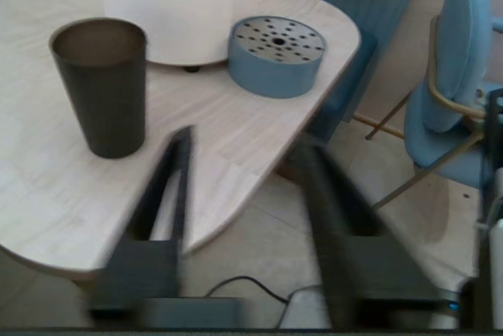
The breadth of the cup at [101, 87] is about 7.2cm.
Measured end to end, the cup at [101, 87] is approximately 13.2cm.
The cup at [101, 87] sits 28.2cm from the camera.
